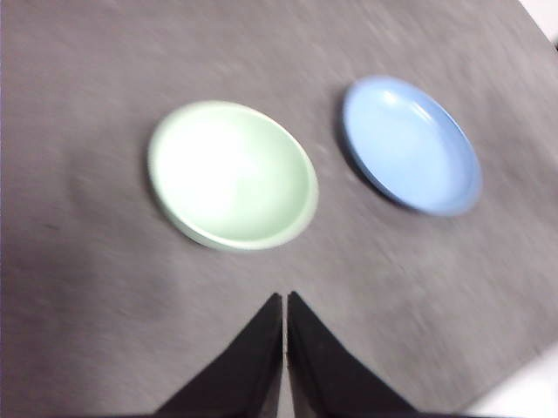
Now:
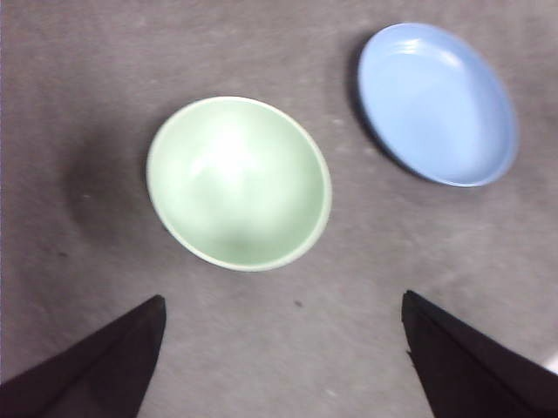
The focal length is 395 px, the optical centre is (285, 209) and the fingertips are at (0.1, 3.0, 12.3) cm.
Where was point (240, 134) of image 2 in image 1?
[240, 142]
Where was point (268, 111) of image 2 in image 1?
[269, 125]
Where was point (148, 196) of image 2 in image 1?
[148, 180]
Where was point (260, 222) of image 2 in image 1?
[248, 217]
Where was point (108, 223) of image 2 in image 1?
[103, 205]
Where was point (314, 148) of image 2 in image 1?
[306, 159]
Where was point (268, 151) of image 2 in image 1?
[263, 161]
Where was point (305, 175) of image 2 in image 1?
[295, 181]
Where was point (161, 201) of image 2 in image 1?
[161, 179]
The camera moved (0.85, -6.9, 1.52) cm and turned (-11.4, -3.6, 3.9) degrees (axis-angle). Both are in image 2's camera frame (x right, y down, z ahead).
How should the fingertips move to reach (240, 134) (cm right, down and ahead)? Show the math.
Match in image 1: (240, 142)
Lens distortion: small
Corrected for the turn = (240, 142) rotated by (11.4, 3.6, -3.9) degrees = (256, 60)
Parallax in y = 60 - 134 = -74 px
Pixels from centre = 60 - 209 = -149 px
Depth = (focal length * move down - pixels from centre * move ahead) / parallax = (395 * (-6.9) - (-149) * 1.52) / (-74) = (-2725.5 - (-226.48)) / (-74) = -2499.02 / (-74) = 33.8 cm
Right of the camera = (x - centre x) * depth / focal length = (240 - 285) * 33.8 / 395 = -3.9 cm
Down from the camera = (y - centre y) * depth / focal length = (134 - 209) * 33.8 / 395 = -6.4 cm
Offset = (right, down, depth) - fingertips = (-3.9, -6.4, 33.8) - (0.1, 3.0, 12.3) = (-4.0, -9.4, 21.5) cm
Between the fingers? no
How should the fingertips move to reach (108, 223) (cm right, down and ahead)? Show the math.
Match in image 1: (103, 205)
Lens distortion: small
Corrected for the turn = (103, 205) rotated by (11.4, 3.6, -3.9) degrees = (127, 138)
Parallax in y = 138 - 223 = -85 px
Pixels from centre = 138 - 209 = -71 px
Depth = (focal length * move down - pixels from centre * move ahead) / parallax = (395 * (-6.9) - (-71) * 1.52) / (-85) = (-2725.5 - (-107.92)) / (-85) = -2617.58 / (-85) = 30.8 cm
Right of the camera = (x - centre x) * depth / focal length = (108 - 285) * 30.8 / 395 = -13.8 cm
Down from the camera = (y - centre y) * depth / focal length = (223 - 209) * 30.8 / 395 = 1.1 cm
Offset = (right, down, depth) - fingertips = (-13.8, 1.1, 30.8) - (0.1, 3.0, 12.3) = (-13.9, -1.9, 18.5) cm
Between the fingers? no
